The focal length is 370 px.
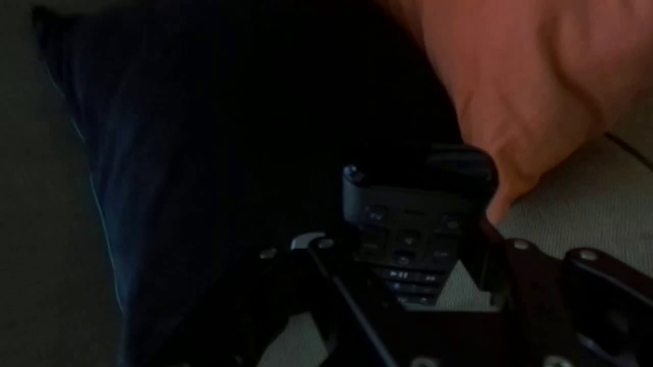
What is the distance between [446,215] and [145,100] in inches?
12.93

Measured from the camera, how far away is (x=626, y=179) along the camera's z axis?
0.34 meters

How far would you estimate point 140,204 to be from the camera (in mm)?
340

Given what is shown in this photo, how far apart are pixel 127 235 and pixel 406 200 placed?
0.982 ft

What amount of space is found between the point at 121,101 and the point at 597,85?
0.42 metres

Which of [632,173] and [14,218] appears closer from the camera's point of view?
[632,173]

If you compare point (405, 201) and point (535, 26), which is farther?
point (535, 26)

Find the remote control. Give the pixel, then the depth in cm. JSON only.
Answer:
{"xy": [408, 219], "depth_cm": 13.4}

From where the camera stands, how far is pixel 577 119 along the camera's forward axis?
317 millimetres

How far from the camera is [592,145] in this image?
37.1 cm

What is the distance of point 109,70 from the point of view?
0.38 meters

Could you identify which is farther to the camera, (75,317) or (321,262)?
(75,317)

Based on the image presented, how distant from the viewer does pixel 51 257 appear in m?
0.40

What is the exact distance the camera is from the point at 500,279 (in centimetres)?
11.2

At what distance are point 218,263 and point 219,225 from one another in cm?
3.4

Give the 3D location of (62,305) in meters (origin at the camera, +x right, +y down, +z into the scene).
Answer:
(-0.282, 0.127, 0.396)

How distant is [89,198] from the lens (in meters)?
0.41

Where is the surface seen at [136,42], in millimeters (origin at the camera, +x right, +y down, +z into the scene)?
(-196, -145, 381)
